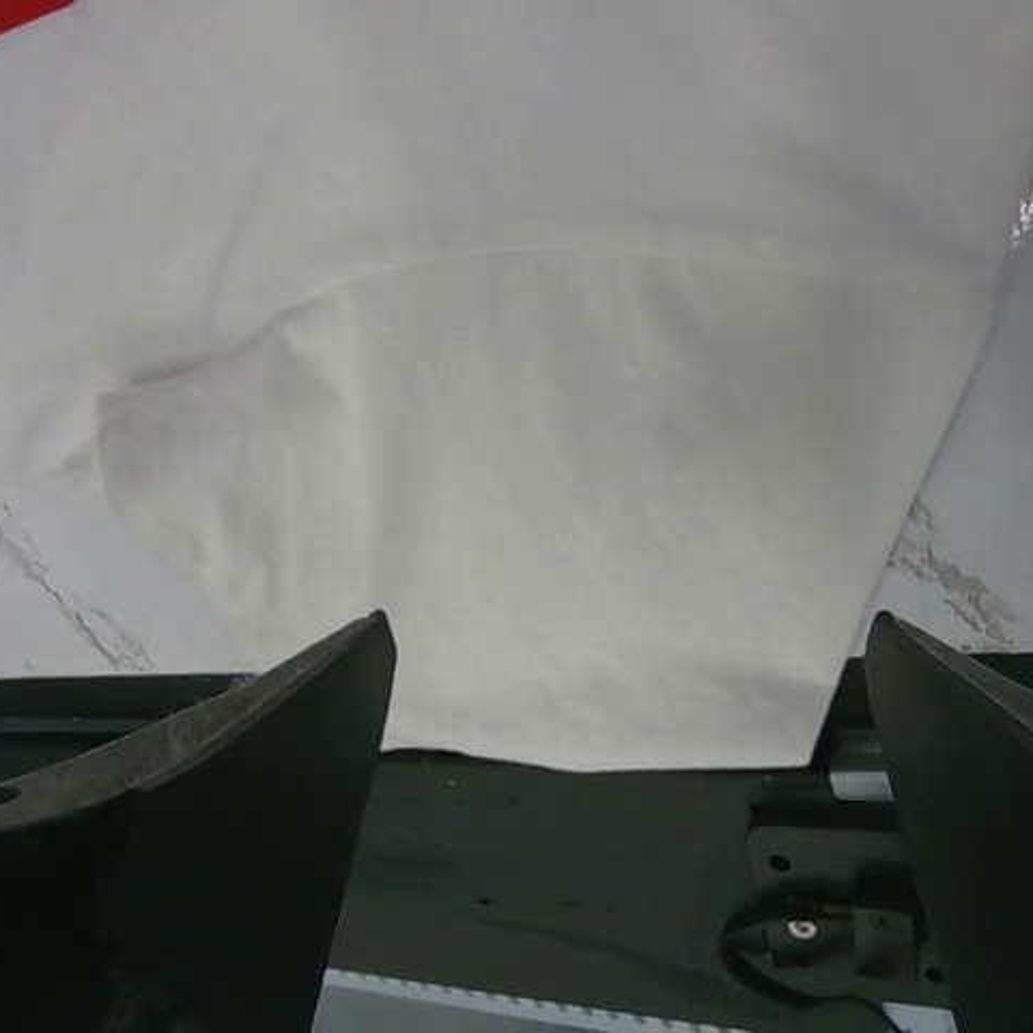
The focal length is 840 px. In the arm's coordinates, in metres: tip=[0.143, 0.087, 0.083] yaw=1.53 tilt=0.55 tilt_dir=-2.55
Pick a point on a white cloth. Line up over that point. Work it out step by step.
White cloth: pixel (543, 328)
Going straight down, the gripper lands at: (728, 482)
Gap right in the picture ≈ -0.049 m
Gap up in the picture ≈ 0.036 m
Picture right, in the arm's axes = (cos(yaw), sin(yaw)) = (cos(1.53), sin(1.53)) = (0.041, 0.999)
Picture up, in the arm's axes = (-sin(yaw), cos(yaw)) = (-0.999, 0.041)
Move = gap right × picture right + gap up × picture up = -0.049 × (0.041, 0.999) + 0.036 × (-0.999, 0.041) = (-0.038, -0.047) m
Target = tip + move = (0.143, 0.087) + (-0.038, -0.047) = (0.105, 0.040) m
Length of the move = √((-0.038)² + (-0.047)²) = 0.060 m
Lined up already (within 0.02 m)? 0.060 ≥ 0.02, so no
